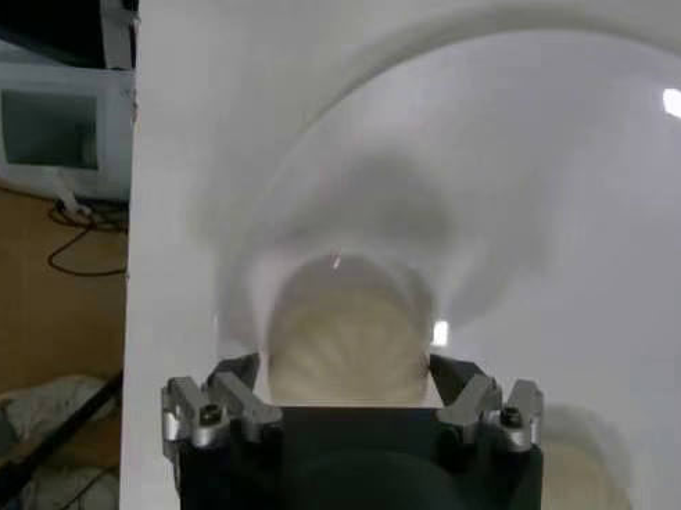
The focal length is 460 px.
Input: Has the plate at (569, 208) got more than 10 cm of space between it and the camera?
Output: Yes
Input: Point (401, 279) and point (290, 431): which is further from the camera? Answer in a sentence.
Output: That would be point (401, 279).
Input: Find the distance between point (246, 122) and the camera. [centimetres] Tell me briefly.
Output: Approximately 25.1 cm.
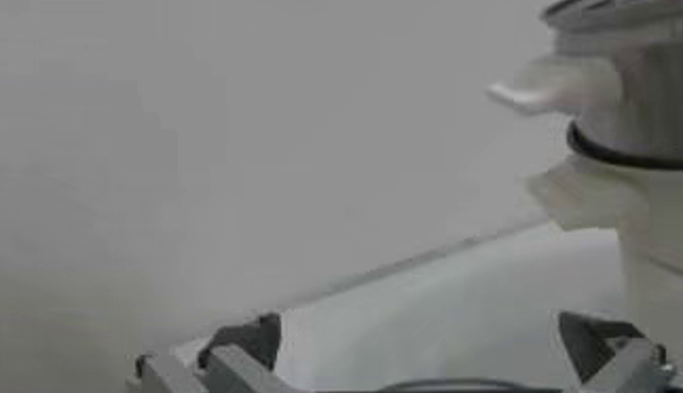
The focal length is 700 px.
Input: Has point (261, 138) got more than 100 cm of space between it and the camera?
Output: No
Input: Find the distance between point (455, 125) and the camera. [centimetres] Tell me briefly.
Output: Approximately 67.5 cm.
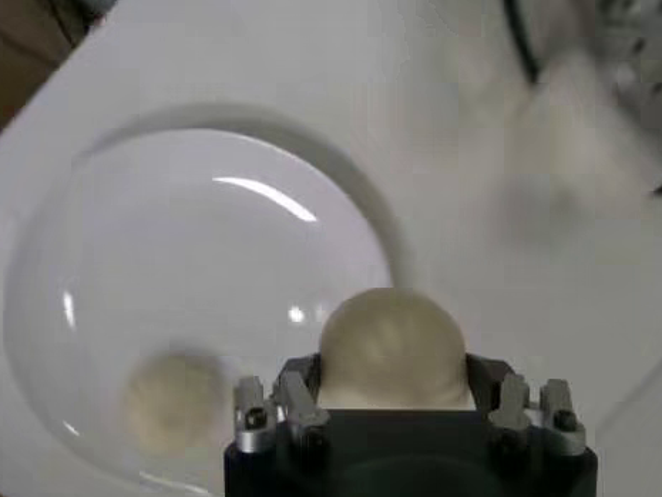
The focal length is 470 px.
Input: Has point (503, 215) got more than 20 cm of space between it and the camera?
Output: Yes
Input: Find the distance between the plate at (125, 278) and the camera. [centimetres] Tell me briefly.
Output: Approximately 40.7 cm.
